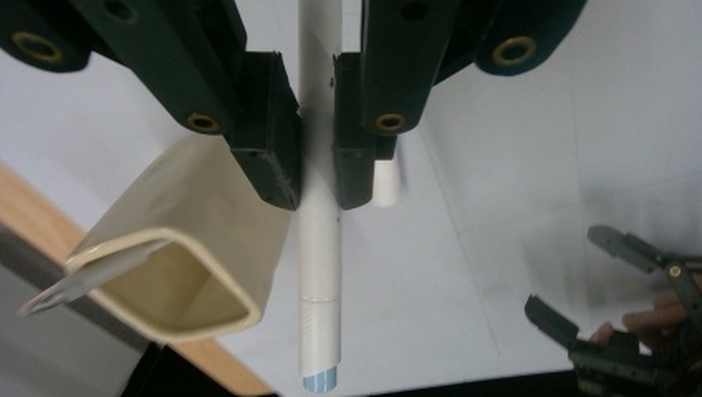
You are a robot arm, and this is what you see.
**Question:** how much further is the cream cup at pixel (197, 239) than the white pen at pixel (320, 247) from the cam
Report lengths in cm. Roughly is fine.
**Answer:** 7

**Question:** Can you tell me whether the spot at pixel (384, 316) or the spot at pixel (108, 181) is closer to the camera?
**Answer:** spot at pixel (108, 181)

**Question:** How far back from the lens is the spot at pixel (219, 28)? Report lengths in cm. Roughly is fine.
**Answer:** 6

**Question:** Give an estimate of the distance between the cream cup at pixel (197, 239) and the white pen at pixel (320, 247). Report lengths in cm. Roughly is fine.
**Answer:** 9

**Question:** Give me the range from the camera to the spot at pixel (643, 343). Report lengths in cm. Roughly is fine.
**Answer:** 28

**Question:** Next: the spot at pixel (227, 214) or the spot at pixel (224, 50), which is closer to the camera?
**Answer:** spot at pixel (224, 50)

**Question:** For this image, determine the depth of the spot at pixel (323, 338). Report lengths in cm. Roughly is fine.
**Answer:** 9

